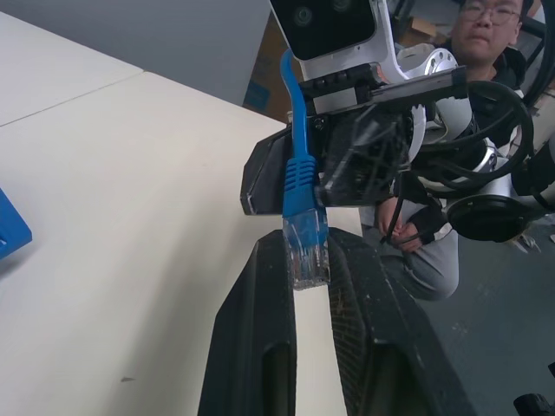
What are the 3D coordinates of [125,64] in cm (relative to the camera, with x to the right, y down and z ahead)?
(-25.7, -24.5, 57.0)

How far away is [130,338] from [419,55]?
280 millimetres

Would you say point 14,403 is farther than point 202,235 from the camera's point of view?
No

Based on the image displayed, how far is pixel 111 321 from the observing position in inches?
8.34

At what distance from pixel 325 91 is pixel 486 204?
0.641ft

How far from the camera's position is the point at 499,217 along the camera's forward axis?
0.276 meters

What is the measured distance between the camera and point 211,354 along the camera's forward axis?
0.062 meters

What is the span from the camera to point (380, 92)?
0.140 meters

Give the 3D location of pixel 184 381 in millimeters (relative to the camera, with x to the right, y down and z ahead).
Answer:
(-55, 102, 200)

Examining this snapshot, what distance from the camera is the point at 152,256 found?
26.5cm

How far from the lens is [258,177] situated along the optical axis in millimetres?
123

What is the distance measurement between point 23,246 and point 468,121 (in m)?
0.326

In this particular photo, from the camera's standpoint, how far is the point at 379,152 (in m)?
0.118

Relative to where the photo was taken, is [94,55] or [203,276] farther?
[94,55]

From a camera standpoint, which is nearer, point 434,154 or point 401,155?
point 401,155

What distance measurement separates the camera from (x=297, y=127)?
119 millimetres

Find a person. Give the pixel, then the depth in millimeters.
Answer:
(486, 34), 897 millimeters

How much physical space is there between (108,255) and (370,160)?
213 mm

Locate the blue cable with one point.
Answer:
[297,174]
